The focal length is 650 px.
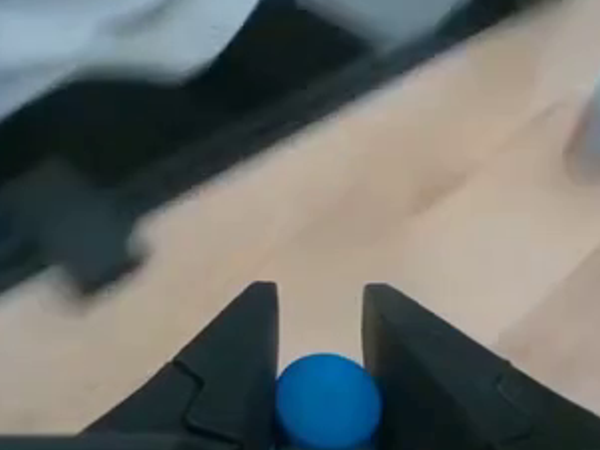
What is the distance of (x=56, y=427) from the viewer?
16.1cm

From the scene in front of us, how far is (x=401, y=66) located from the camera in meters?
0.27

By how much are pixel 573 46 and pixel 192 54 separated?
1.287ft

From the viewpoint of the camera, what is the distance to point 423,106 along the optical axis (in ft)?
0.84

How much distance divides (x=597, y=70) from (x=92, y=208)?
0.21 m

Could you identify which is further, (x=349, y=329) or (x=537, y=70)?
(x=537, y=70)

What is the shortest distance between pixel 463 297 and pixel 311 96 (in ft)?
0.35

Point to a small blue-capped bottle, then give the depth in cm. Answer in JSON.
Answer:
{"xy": [325, 415], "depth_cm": 9.1}

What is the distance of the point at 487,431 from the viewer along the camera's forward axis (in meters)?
0.06

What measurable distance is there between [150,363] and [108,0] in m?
0.48

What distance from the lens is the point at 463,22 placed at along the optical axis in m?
0.30

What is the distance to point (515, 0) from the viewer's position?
0.29 m

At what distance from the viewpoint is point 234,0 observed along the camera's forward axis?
63.8 centimetres

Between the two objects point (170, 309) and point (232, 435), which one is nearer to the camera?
point (232, 435)

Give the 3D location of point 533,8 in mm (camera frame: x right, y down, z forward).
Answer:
(112, -104, 310)

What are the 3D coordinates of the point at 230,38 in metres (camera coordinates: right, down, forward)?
(-0.069, -0.183, 0.626)

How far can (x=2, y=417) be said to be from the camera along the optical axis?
16.3 cm

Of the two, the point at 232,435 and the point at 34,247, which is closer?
the point at 232,435
